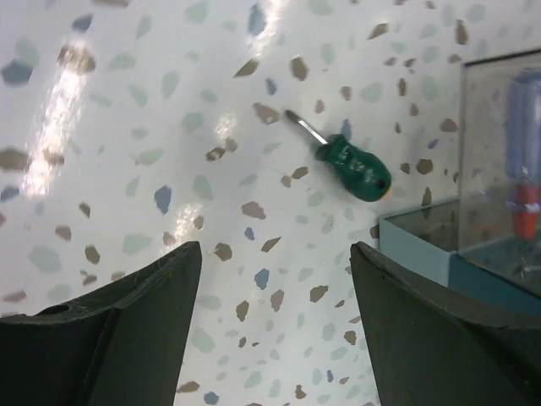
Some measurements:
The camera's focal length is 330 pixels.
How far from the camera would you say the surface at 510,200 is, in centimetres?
~20.8 centimetres.
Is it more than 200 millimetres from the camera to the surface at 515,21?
Yes.
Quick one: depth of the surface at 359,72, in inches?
~9.9 inches.
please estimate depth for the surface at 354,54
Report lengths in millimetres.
~247 millimetres.
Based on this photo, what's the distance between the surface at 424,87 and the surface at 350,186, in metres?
~0.111 metres.
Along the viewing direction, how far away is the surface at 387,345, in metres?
~0.101 metres.
